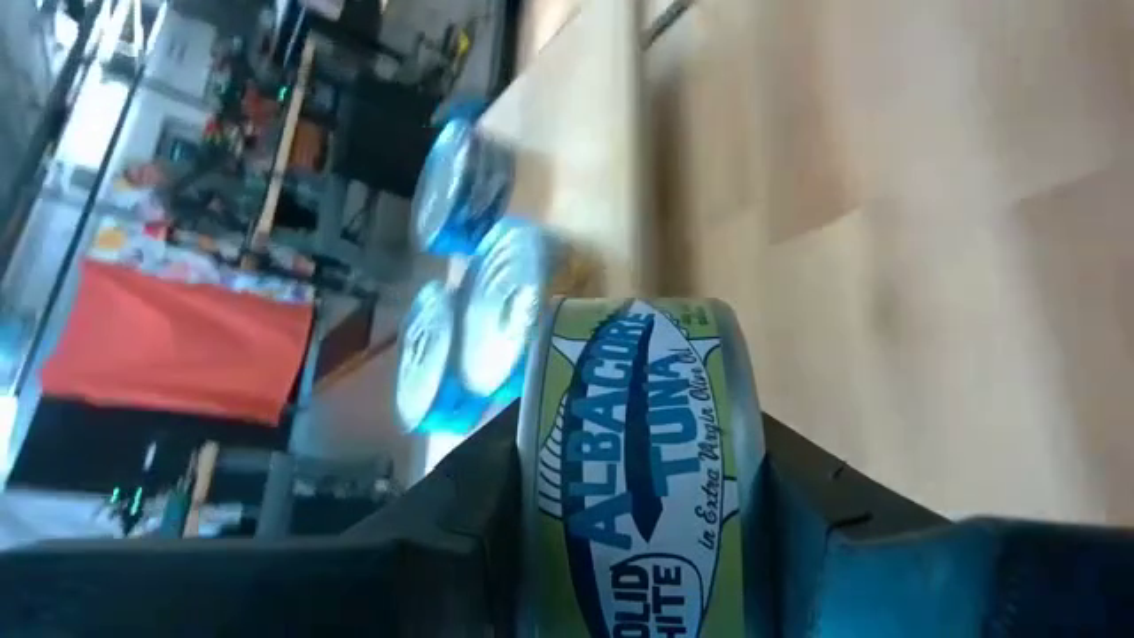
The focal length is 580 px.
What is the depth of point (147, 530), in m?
2.533
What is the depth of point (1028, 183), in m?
0.169
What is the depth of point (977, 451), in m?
0.164
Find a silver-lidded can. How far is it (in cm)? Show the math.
Location: (438, 408)
Endpoints: (440, 282), (440, 431)
Apparent size = 431 - 282 = 149 px
Real size ≈ 8.4 cm
Depth = focal length × real size / apparent size = 580 × 8.4 / 149 = 32.7 cm
